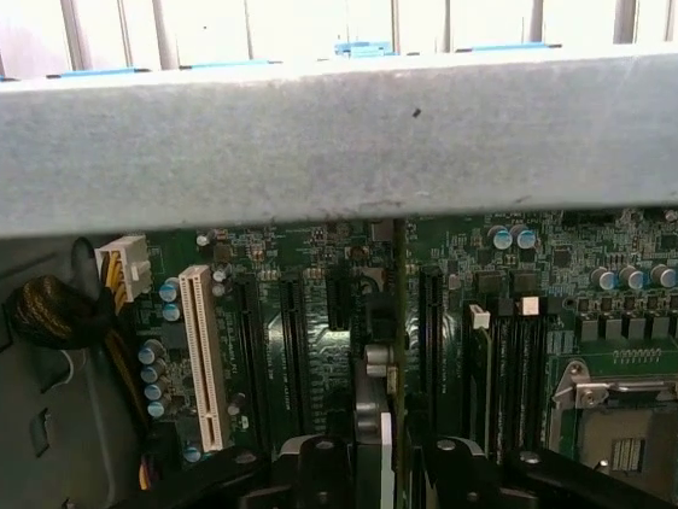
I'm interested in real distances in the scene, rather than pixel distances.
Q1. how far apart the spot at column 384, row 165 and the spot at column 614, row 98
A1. Roughly 25 mm in a straight line.

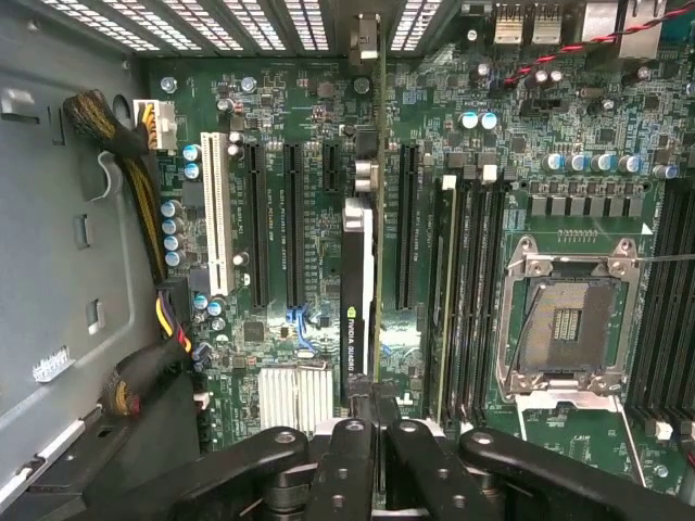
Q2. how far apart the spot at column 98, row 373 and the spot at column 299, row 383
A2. Roughly 106 mm in a straight line.

